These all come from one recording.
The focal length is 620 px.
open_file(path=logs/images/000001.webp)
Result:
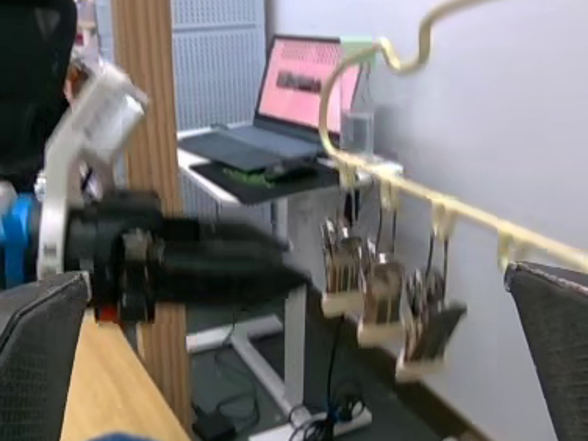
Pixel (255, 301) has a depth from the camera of 292 mm.
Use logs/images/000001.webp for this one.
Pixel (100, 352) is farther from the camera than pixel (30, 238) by 316 mm.
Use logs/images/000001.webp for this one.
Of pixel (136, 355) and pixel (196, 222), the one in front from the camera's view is pixel (196, 222).
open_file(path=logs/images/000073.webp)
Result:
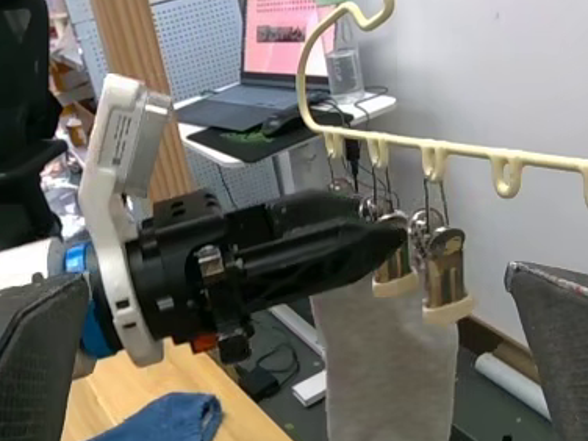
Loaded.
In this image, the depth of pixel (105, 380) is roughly 552 mm.
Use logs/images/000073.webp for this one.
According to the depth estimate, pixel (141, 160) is 249 mm from the camera.
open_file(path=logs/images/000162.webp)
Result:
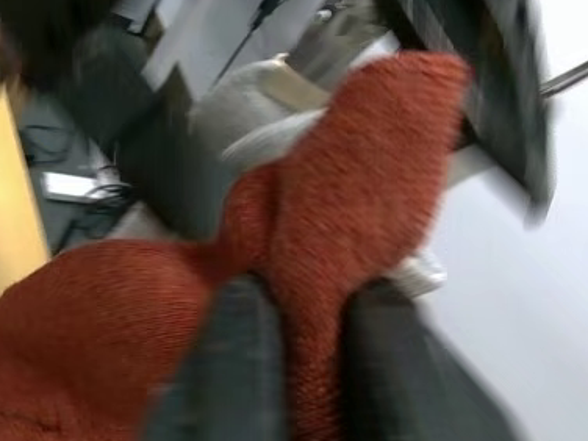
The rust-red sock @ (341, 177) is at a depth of 81 mm.
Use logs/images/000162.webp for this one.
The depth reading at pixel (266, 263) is 83 mm.
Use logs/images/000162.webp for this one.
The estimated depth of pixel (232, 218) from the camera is 93 mm.
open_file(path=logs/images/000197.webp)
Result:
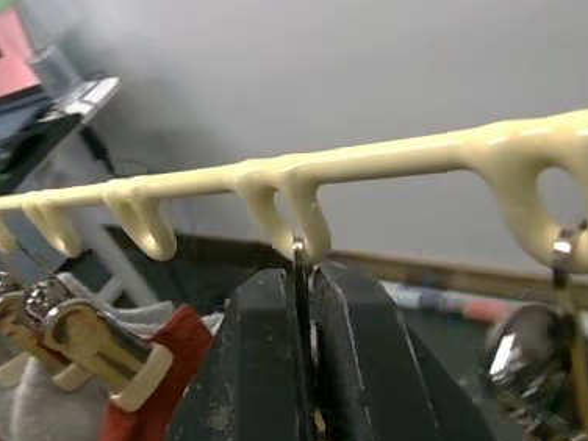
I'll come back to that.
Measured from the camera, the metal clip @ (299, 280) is 95 mm away.
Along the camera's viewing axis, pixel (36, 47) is 1143 mm out.
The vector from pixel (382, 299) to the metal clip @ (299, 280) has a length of 15 mm.
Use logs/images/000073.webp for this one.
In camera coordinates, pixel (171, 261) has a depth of 248 mm.
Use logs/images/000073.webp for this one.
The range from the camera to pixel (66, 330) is 94 mm.
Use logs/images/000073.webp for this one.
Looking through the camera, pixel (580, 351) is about 88 mm away.
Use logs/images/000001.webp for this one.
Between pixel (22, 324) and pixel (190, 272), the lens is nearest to pixel (22, 324).
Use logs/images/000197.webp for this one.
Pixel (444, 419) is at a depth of 66 mm.
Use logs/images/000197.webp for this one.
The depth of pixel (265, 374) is 69 mm.
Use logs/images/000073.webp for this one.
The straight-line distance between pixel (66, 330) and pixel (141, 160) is 164 mm.
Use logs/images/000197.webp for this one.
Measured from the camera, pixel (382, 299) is 85 mm away.
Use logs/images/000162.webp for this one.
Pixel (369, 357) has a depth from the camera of 68 mm.
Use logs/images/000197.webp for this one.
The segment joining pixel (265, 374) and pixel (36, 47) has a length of 1233 mm.
